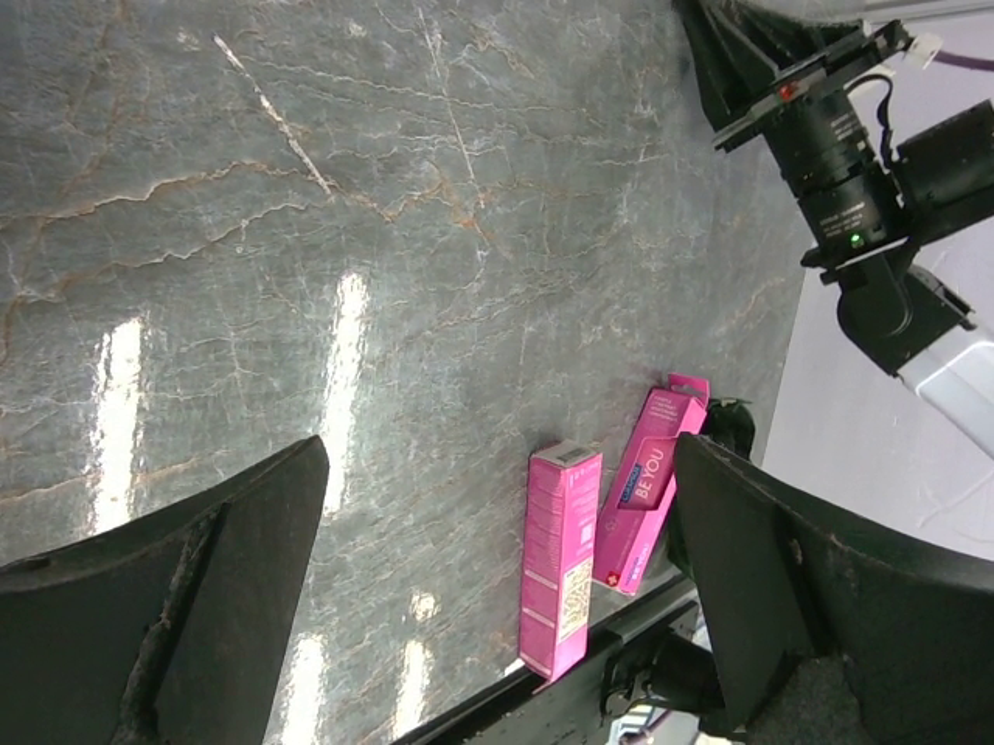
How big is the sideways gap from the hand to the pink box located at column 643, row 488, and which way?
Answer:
11.0 cm right
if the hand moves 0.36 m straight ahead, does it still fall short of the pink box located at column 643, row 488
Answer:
no
